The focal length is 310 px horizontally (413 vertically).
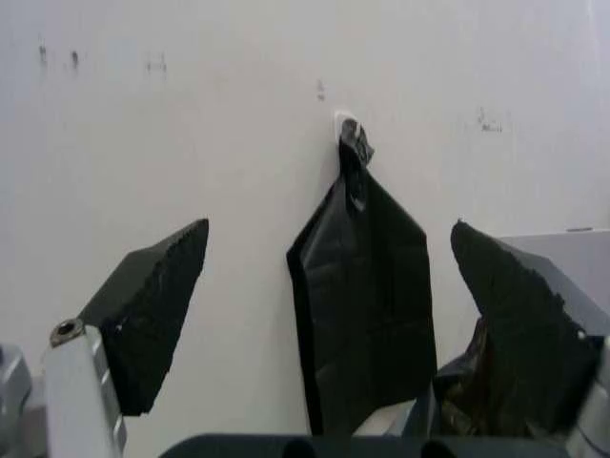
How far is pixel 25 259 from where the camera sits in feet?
1.11

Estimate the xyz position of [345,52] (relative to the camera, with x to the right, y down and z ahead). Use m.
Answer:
(0.086, -0.271, 0.614)

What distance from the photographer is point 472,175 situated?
0.82m

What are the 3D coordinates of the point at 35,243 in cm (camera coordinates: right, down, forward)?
(-29.9, 0.9, 34.5)

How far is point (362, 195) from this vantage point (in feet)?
1.88

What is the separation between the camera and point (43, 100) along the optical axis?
357mm

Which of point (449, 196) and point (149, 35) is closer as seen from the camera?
point (149, 35)

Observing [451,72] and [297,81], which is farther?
[451,72]

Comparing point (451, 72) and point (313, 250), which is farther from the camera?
point (451, 72)

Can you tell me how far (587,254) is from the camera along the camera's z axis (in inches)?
26.63

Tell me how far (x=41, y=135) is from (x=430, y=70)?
0.77 metres

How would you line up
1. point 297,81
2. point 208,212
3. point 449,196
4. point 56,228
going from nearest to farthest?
1. point 56,228
2. point 208,212
3. point 297,81
4. point 449,196

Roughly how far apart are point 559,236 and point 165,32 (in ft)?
2.85

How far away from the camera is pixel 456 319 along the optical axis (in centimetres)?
75.4

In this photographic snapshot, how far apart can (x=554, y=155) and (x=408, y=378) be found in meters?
0.94

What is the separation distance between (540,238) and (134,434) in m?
0.89

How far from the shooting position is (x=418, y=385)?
61.8 cm

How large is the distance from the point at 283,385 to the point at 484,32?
93.2cm

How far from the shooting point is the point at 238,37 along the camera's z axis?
19.45 inches

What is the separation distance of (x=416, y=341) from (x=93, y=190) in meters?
0.57

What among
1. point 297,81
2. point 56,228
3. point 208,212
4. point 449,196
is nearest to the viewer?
point 56,228

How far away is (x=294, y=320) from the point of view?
52.1cm

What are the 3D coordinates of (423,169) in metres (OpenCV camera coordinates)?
(0.283, -0.112, 0.720)
